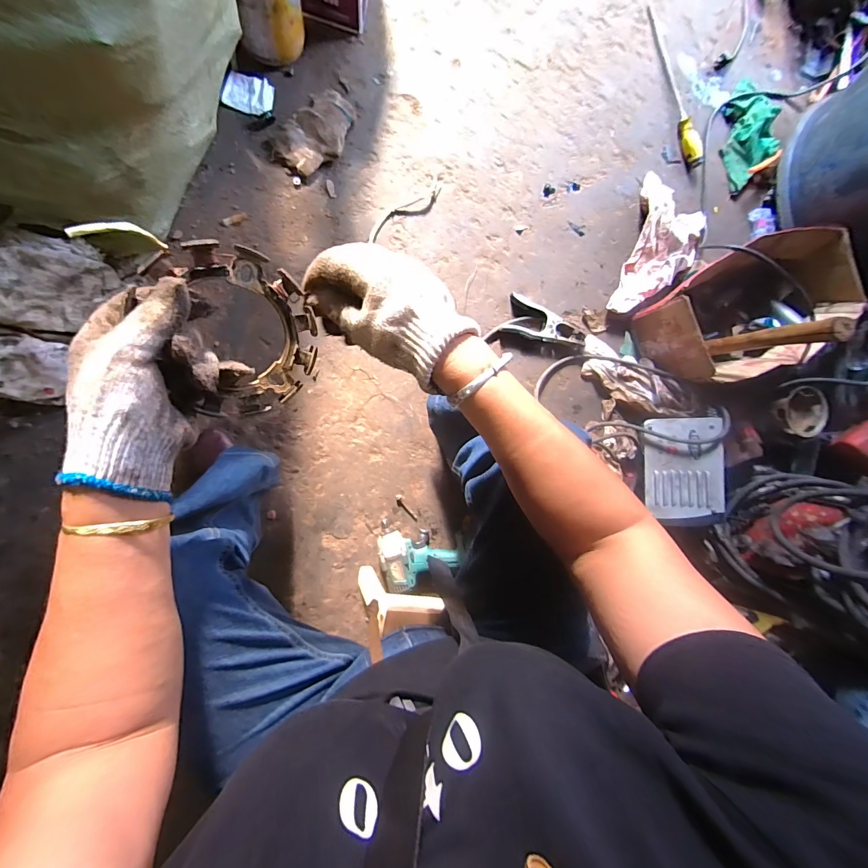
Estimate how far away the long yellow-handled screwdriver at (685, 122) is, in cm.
86.6
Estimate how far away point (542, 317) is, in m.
0.833
